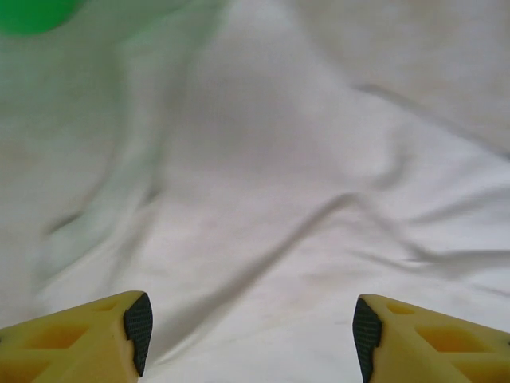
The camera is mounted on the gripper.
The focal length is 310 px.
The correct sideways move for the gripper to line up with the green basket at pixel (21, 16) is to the left.
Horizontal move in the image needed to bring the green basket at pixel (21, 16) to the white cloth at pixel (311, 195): right.
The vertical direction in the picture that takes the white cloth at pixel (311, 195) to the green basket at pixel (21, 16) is up.
